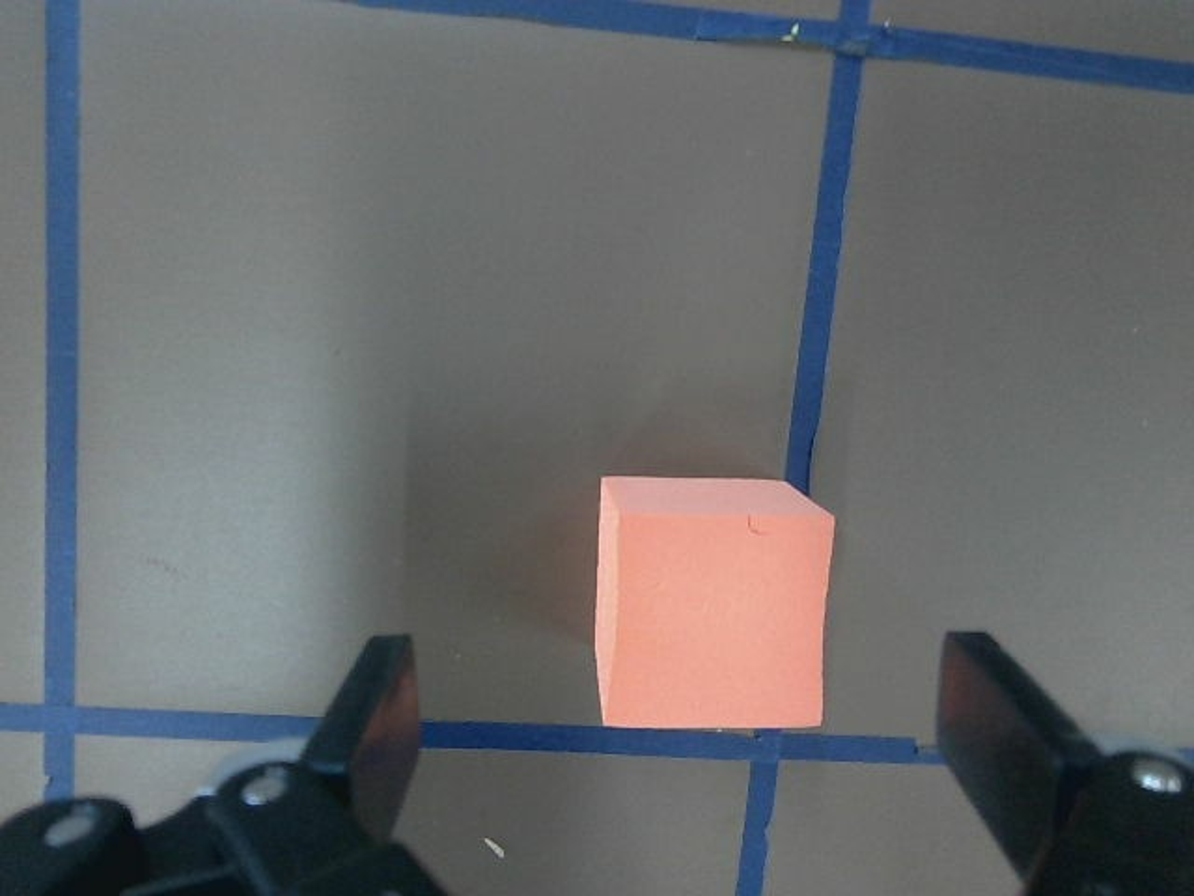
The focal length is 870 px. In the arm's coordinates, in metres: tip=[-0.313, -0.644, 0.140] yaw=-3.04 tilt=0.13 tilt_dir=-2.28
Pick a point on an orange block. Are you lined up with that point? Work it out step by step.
Orange block: pixel (711, 564)
Spot straight below the gripper: (632, 553)
Offset right in the picture ≈ 0.022 m
Offset up in the picture ≈ -0.004 m
Picture right, in the arm's axes = (cos(yaw), sin(yaw)) = (cos(-3.04), sin(-3.04)) = (-0.995, -0.101)
Picture up, in the arm's axes = (-sin(yaw), cos(yaw)) = (0.101, -0.995)
Move = offset right · picture right + offset up · picture up = 0.022 · (-0.995, -0.101) + (-0.004) · (0.101, -0.995) = (-0.022, 0.002) m
Goal = tip + move = (-0.313, -0.644) + (-0.022, 0.002) = (-0.335, -0.642) m
Distance to move = √((-0.022)² + 0.002²) = 0.022 m
Lined up (within 0.02 m)? 0.022 ≥ 0.02, so no
